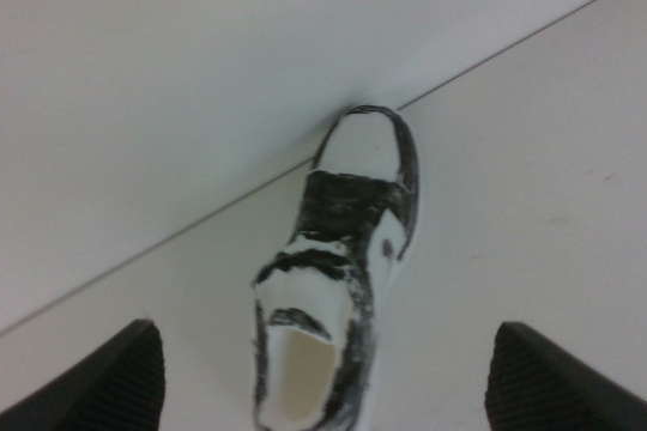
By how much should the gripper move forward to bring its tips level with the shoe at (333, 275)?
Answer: 85 millimetres
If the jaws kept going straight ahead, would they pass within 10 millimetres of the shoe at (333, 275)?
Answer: No
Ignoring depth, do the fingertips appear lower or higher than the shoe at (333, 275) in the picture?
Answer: Lower
